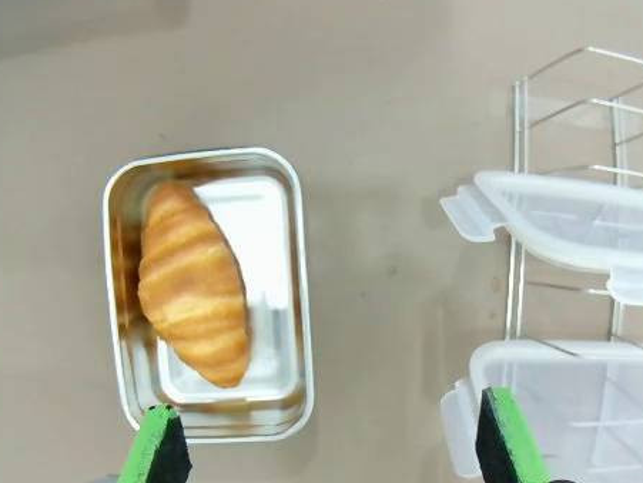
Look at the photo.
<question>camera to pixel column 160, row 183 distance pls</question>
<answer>Around 35.2 centimeters.</answer>
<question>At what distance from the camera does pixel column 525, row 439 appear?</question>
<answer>Estimated at 10.2 centimeters.</answer>
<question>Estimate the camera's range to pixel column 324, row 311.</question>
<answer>Looks like 36.9 centimeters.</answer>
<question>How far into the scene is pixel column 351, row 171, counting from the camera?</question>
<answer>The camera is 36.9 centimeters from pixel column 351, row 171.</answer>
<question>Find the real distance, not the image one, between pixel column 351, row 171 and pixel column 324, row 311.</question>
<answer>Somewhere around 10.2 centimeters.</answer>
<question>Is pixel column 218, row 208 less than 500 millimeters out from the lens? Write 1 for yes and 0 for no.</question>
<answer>1</answer>
